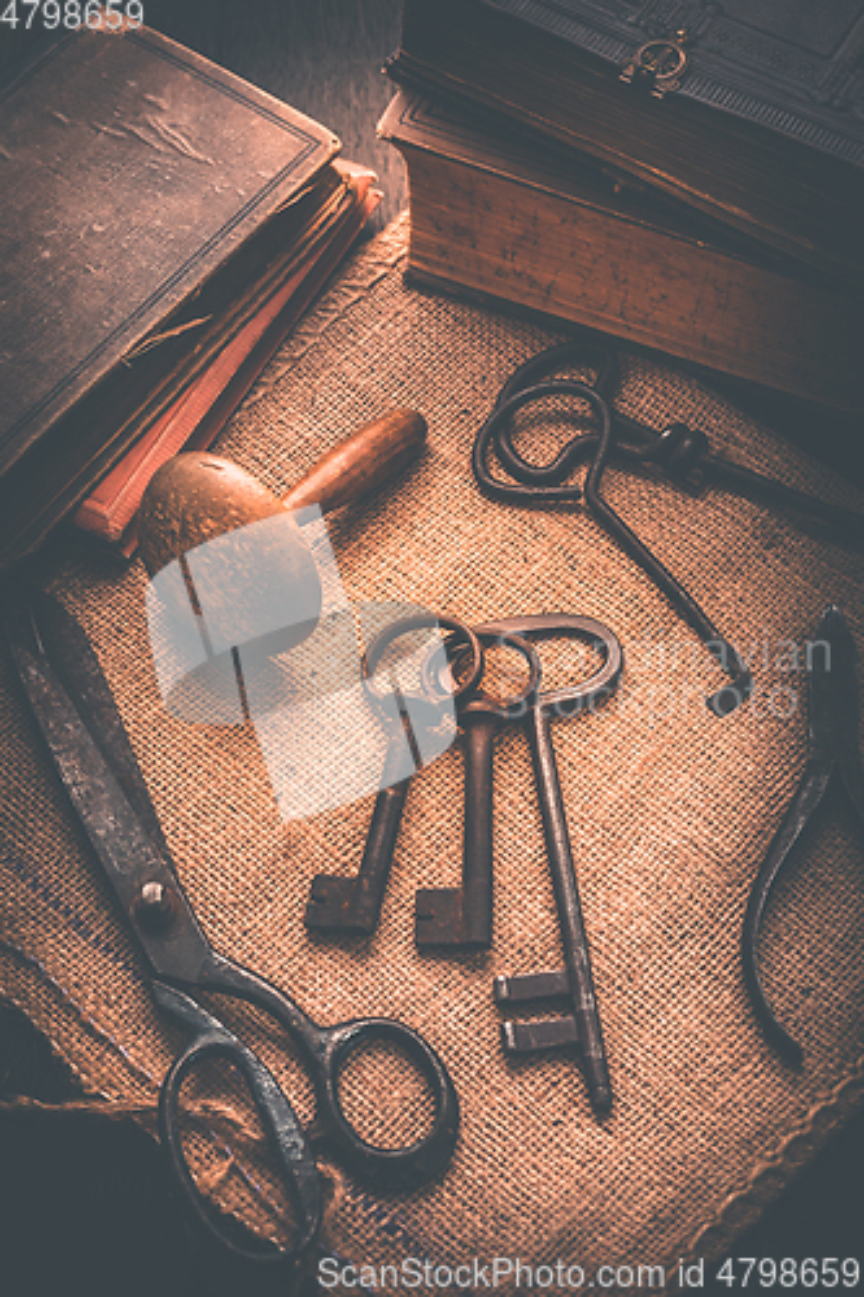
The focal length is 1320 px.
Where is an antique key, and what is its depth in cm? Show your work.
Position in the image: (561, 867)
Edge pixels: (561, 613), (598, 1111)
Span in the image = sqrt((598 - 561)^2 + (1111 - 613)^2) = 499 px
Physical span: about 13.0 cm
Depth = focal length * physical span / span in the image = 1320 * 13.0 / 499 = 34.4 cm
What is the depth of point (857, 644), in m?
0.379
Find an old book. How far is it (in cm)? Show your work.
Position in the image: (229, 372)
Edge pixels: (94, 533), (369, 175)
Span in the image = sqrt((369 - 94)^2 + (533 - 175)^2) = 451 px
Physical span: about 14.0 cm
Depth = focal length * physical span / span in the image = 1320 * 14.0 / 451 = 41.0 cm
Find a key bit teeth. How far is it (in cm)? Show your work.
Position in the image: (538, 1033)
Edge pixels: (502, 1038), (577, 1031)
Span in the image = sqrt((577 - 502)^2 + (1038 - 1031)^2) = 75 px
Physical span: about 1.9 cm
Depth = focal length * physical span / span in the image = 1320 * 1.9 / 75 = 33.4 cm
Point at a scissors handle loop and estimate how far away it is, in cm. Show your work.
Position in the image: (265, 1111)
Edge pixels: (172, 987), (297, 1256)
Span in the image = sqrt((297 - 172)^2 + (1256 - 987)^2) = 297 px
Physical span: about 7.4 cm
Depth = focal length * physical span / span in the image = 1320 * 7.4 / 297 = 32.9 cm
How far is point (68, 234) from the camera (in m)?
0.394
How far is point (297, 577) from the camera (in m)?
0.352
